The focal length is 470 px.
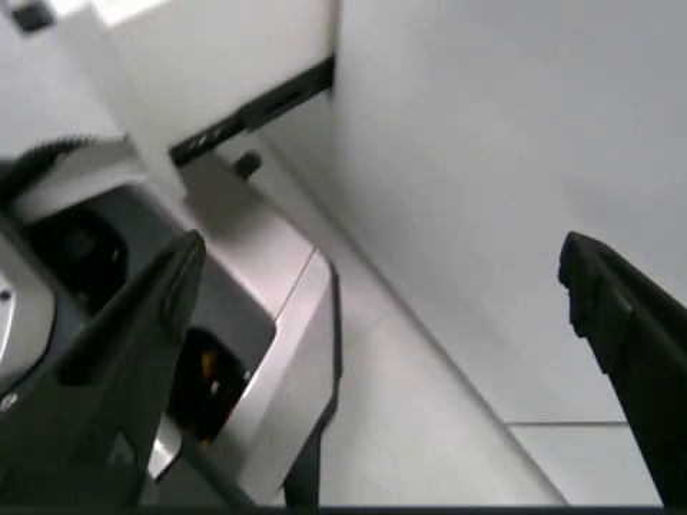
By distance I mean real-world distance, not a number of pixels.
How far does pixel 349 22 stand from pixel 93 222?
379 millimetres

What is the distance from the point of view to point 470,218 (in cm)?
37.9

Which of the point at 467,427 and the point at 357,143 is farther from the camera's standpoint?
the point at 467,427

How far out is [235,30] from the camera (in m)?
0.352

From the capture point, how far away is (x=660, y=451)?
0.086 m

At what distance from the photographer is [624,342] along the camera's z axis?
0.097 meters

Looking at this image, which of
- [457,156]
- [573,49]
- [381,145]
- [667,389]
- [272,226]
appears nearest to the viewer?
[667,389]

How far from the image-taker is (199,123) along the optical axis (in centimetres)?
40.9

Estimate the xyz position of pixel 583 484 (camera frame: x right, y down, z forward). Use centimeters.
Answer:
(24.2, 22.9, 46.8)

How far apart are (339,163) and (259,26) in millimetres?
210

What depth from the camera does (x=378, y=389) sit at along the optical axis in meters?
0.658

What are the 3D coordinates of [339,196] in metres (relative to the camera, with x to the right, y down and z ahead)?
(-0.004, -0.079, 0.609)

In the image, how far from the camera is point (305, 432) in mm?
502

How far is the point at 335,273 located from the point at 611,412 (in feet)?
1.005

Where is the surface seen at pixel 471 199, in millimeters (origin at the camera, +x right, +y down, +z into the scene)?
(100, -45, 365)

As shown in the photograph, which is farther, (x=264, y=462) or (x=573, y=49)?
(x=264, y=462)

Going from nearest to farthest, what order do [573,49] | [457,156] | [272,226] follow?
[573,49], [457,156], [272,226]

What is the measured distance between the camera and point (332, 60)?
0.439 m

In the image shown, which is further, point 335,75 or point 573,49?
point 335,75

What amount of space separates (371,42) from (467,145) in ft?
0.367

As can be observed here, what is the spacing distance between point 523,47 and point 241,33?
0.696 feet

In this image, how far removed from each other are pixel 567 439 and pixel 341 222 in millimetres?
378

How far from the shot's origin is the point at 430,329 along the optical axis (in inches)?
23.35
